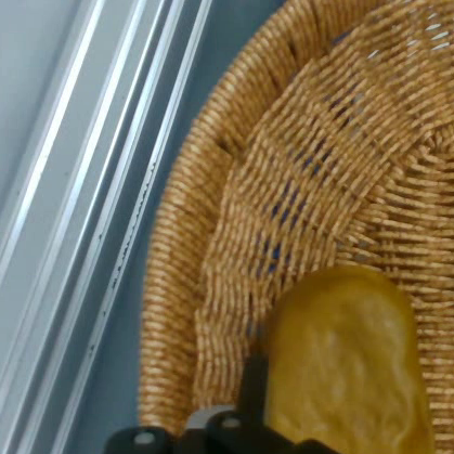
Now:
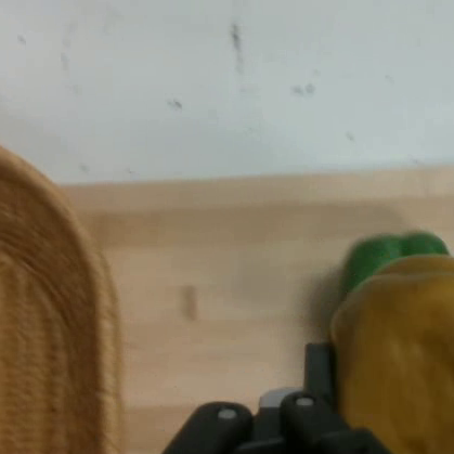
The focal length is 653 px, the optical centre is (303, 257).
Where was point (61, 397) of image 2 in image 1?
out of view
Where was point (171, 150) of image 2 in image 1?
out of view
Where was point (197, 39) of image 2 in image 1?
out of view
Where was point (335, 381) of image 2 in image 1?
moved
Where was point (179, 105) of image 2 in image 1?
out of view
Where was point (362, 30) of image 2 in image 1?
out of view
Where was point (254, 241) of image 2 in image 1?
out of view
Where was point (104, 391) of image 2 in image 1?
out of view
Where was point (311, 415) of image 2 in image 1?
on the gripper
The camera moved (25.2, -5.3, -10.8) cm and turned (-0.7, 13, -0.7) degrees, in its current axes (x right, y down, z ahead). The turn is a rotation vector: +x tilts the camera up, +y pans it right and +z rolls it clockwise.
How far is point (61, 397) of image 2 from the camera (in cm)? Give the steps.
Same point in image 1: out of view, so can't triangulate
Depth by eye: about 36.0 cm
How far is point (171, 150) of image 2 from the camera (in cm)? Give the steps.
Same point in image 1: out of view, so can't triangulate
Depth by eye: about 41.2 cm
